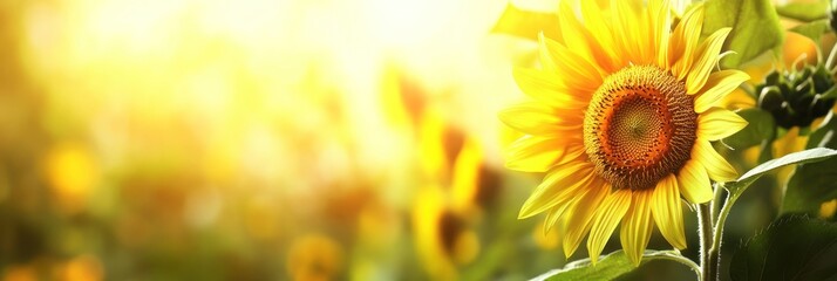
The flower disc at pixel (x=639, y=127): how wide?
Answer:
Width-wise, the flower disc at pixel (x=639, y=127) comes in at 10 cm.
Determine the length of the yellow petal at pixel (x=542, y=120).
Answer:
Tip to tip, the yellow petal at pixel (x=542, y=120) measures about 7 cm.
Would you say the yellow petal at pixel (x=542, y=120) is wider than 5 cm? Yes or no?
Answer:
No
